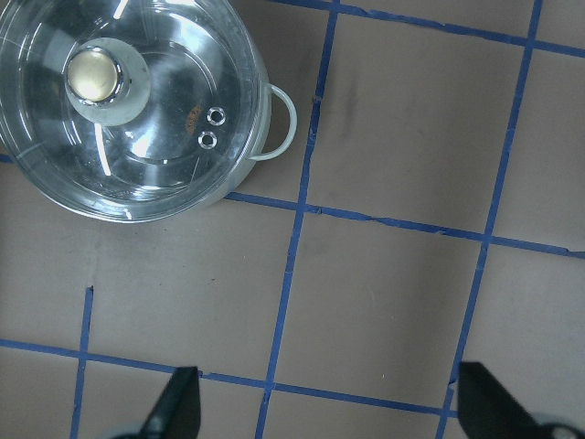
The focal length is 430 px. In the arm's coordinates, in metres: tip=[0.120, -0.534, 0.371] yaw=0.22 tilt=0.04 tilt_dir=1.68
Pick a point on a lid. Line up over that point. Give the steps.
Lid: at (131, 96)
Going straight down, the gripper lands at: (303, 246)
Gap right in the picture: about -0.137 m
Gap up in the picture: about 0.147 m
Picture right, in the arm's axes = (cos(yaw), sin(yaw)) = (cos(0.22), sin(0.22)) = (0.976, 0.218)
Picture up, in the arm's axes = (-sin(yaw), cos(yaw)) = (-0.218, 0.976)
Move = gap right * picture right + gap up * picture up = -0.137 * (0.976, 0.218) + 0.147 * (-0.218, 0.976) = (-0.166, 0.114) m
New position = tip + move = (0.120, -0.534) + (-0.166, 0.114) = (-0.046, -0.420) m
Distance to move = sqrt((-0.166)^2 + 0.114^2) = 0.201 m
Already lined up (within 0.02 m)? 0.201 >= 0.02, so no
